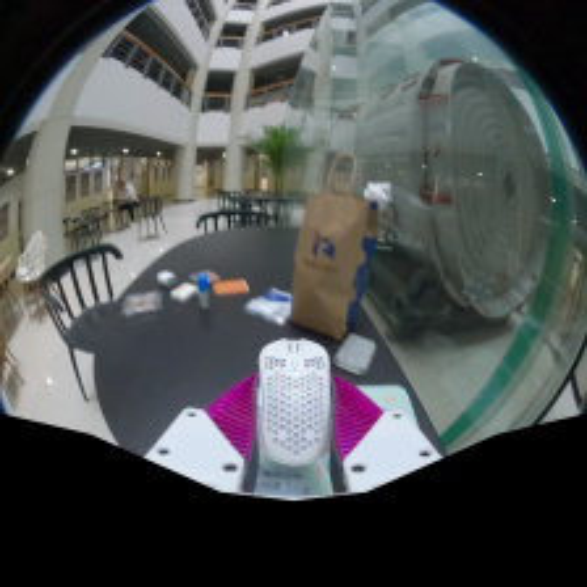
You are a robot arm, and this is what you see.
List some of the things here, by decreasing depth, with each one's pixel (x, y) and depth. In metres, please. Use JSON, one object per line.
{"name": "green potted plant", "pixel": [284, 150], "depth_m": 3.752}
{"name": "orange card", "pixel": [231, 286], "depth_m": 0.642}
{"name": "clear plastic packet", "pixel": [273, 305], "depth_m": 0.569}
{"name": "blue capped bottle", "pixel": [203, 284], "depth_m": 0.510}
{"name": "clear plastic packet", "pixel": [145, 302], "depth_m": 0.501}
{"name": "white plastic case", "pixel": [355, 355], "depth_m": 0.414}
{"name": "brown paper bag", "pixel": [336, 242], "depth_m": 0.391}

